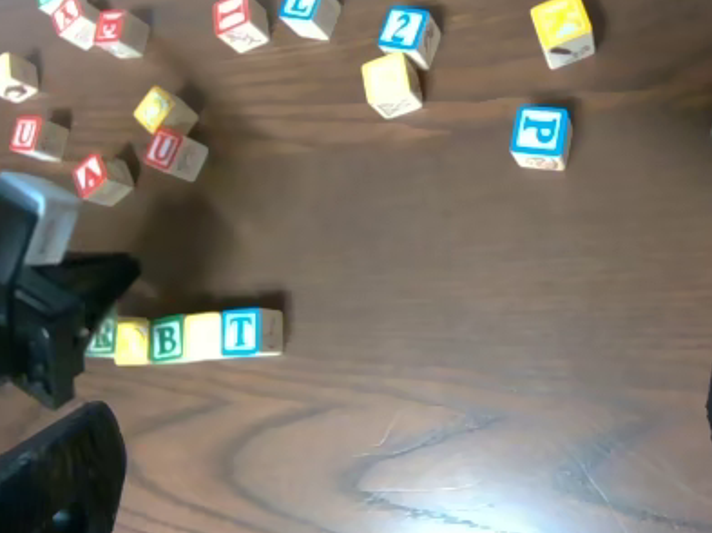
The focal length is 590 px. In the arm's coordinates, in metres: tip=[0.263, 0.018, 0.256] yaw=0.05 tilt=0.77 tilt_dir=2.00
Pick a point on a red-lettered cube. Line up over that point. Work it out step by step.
Red-lettered cube: at (104, 182)
Where the gripper would land: (562, 398)
Error right in the picture ≈ -0.336 m
Error up in the picture ≈ 0.158 m
Picture right, in the arm's axes = (cos(yaw), sin(yaw)) = (cos(0.05), sin(0.05)) = (0.999, 0.050)
Picture up, in the arm's axes = (-sin(yaw), cos(yaw)) = (-0.050, 0.999)
Move = error right × picture right + error up × picture up = -0.336 × (0.999, 0.050) + 0.158 × (-0.050, 0.999) = (-0.344, 0.141) m
Target = tip + move = (0.263, 0.018) + (-0.344, 0.141) = (-0.081, 0.159) m
Length of the move = √((-0.344)² + 0.141²) = 0.372 m
Lined up before the move (within 0.02 m)? 0.372 ≥ 0.02, so no
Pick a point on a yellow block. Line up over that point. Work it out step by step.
Yellow block: at (558, 17)
Where the gripper would land: (562, 398)
Error right in the picture ≈ 0.016 m
Error up in the picture ≈ 0.220 m
Picture right, in the arm's axes = (cos(yaw), sin(yaw)) = (cos(0.05), sin(0.05)) = (0.999, 0.050)
Picture up, in the arm's axes = (-sin(yaw), cos(yaw)) = (-0.050, 0.999)
Move = error right × picture right + error up × picture up = 0.016 × (0.999, 0.050) + 0.220 × (-0.050, 0.999) = (0.005, 0.221) m
Target = tip + move = (0.263, 0.018) + (0.005, 0.221) = (0.268, 0.239) m
Length of the move = √(0.005² + 0.221²) = 0.221 m
Lined up before the move (within 0.02 m)? 0.221 ≥ 0.02, so no
